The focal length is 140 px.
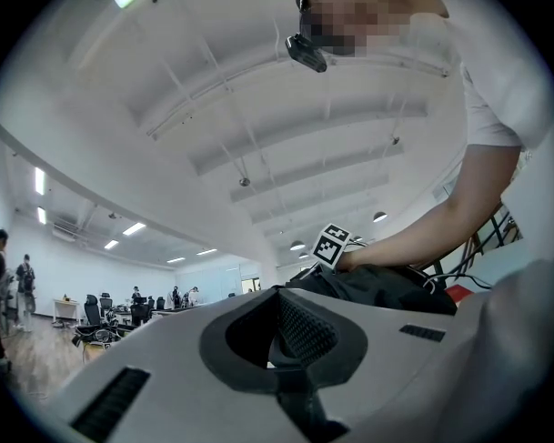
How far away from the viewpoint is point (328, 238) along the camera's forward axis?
309mm

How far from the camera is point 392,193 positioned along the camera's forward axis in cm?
472.1

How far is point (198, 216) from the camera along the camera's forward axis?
2.52m

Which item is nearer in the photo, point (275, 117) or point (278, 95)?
point (278, 95)

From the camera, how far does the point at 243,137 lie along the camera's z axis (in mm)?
2236

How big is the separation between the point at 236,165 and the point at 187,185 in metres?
1.08

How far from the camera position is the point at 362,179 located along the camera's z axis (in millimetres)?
4192

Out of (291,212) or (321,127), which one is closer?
(321,127)

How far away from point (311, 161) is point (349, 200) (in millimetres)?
2705

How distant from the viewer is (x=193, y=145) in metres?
2.07

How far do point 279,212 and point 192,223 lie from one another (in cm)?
311.4

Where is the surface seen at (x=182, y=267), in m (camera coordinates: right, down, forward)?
(-4.475, 2.196, 5.547)

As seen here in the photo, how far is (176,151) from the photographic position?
2.00 m

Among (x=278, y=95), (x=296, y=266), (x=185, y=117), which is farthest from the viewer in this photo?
(x=296, y=266)

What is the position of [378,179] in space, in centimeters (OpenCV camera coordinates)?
(368.1, -152.2, 423.0)

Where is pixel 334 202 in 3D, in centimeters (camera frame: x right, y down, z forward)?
(212.3, -71.2, 487.0)

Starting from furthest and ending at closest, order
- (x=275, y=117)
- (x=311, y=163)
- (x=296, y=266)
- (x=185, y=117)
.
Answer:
1. (x=296, y=266)
2. (x=311, y=163)
3. (x=275, y=117)
4. (x=185, y=117)

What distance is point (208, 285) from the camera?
203.84 inches

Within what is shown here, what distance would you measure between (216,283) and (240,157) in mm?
5077

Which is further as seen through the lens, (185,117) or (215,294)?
(215,294)

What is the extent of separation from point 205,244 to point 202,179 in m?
1.43

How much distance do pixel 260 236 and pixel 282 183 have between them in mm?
2766

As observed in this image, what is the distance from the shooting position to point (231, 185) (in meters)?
3.34
